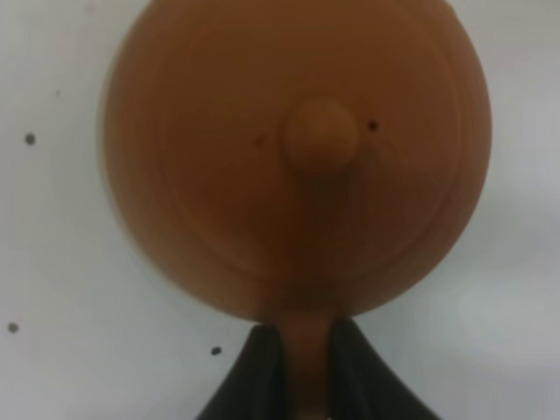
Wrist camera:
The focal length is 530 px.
Operator: Quick one: the spot at x=72, y=199 or the spot at x=276, y=369, which is farther out from the camera? Answer in a sentence.
Robot: The spot at x=72, y=199, it's more distant.
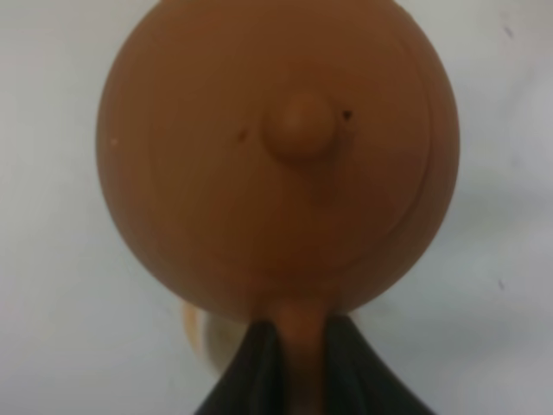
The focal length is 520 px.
Operator: Quick one: the spot at x=269, y=394 or the teapot at x=276, y=156, which is farther out from the camera? Answer in a sentence.
Robot: The teapot at x=276, y=156, it's more distant.
